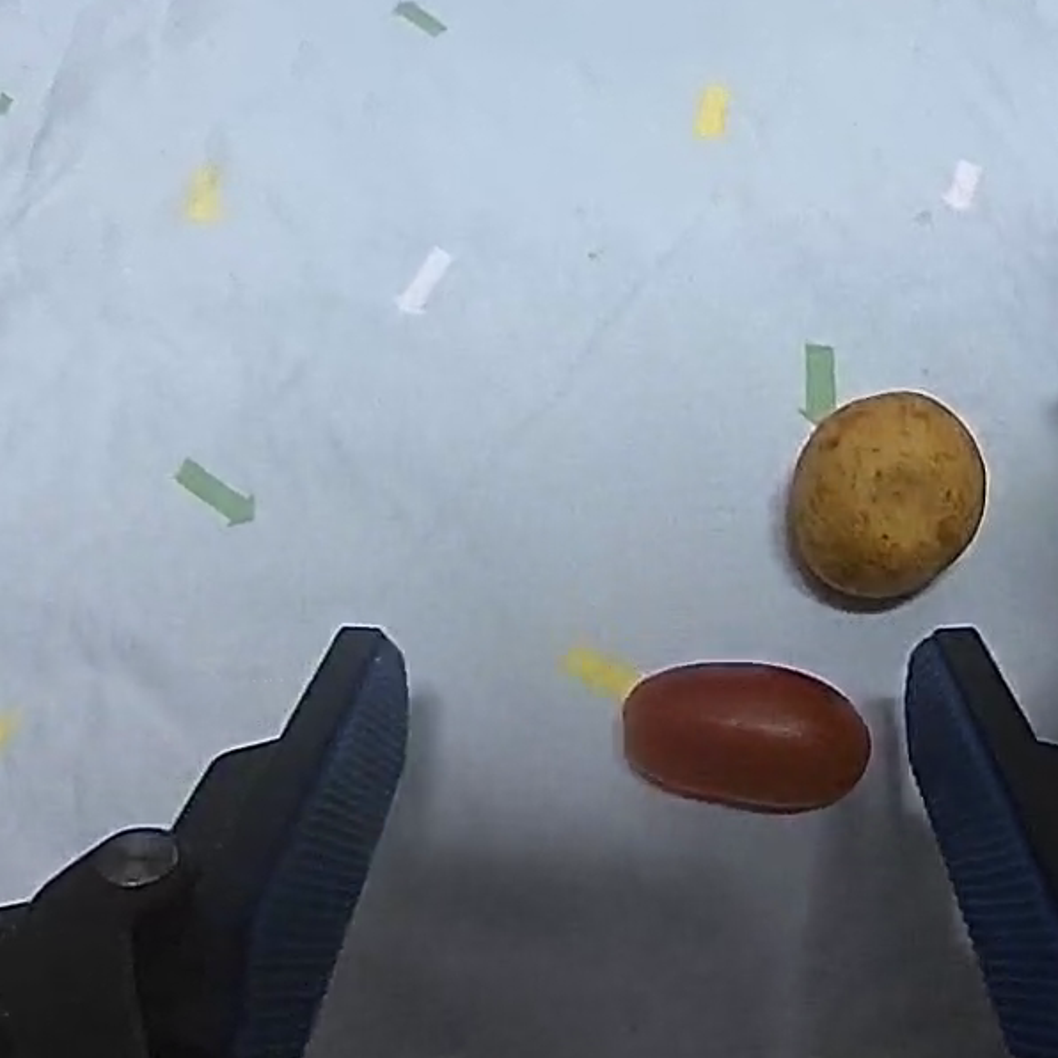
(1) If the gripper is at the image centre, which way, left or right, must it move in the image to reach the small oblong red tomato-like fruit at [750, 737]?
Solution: Right
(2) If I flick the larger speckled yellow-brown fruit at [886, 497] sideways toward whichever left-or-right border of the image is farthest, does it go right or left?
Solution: Left
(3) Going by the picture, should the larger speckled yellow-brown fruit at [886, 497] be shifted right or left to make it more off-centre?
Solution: Right
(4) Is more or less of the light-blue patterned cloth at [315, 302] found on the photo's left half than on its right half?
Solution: More
